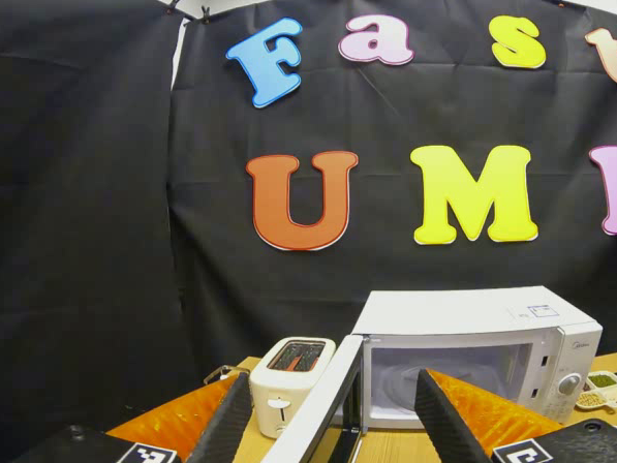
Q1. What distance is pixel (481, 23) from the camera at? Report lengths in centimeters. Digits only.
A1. 73.9

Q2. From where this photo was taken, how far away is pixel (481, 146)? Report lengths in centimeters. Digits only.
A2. 77.1

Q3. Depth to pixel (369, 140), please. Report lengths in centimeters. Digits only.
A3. 84.3

